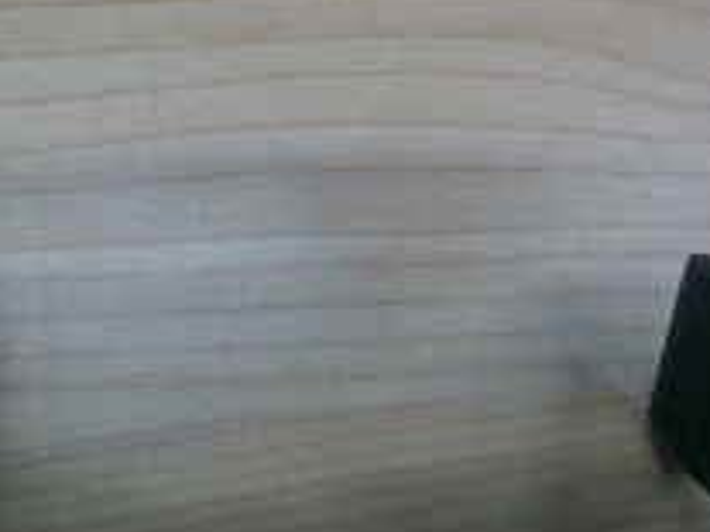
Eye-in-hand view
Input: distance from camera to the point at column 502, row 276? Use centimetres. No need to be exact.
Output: Around 11 cm.
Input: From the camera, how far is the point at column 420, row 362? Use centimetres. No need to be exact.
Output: Somewhere near 10 cm.
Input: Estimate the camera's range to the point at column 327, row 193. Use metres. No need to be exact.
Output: The camera is 0.11 m from the point at column 327, row 193.
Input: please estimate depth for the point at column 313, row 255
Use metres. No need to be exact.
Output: Somewhere near 0.11 m.
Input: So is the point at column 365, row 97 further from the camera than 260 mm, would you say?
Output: No
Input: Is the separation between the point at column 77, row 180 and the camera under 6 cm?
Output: No
